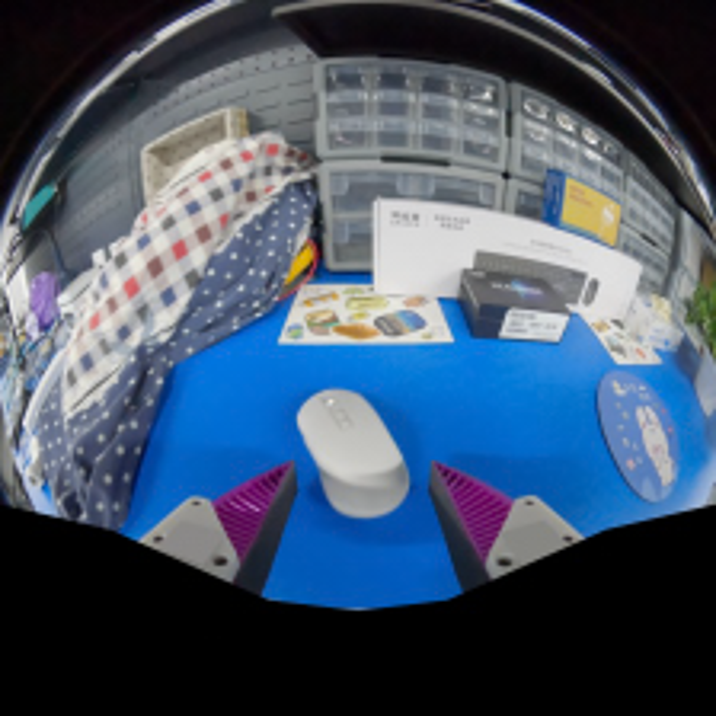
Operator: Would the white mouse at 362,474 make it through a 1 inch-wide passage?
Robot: no
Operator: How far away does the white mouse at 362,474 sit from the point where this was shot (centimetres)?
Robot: 17.8 centimetres
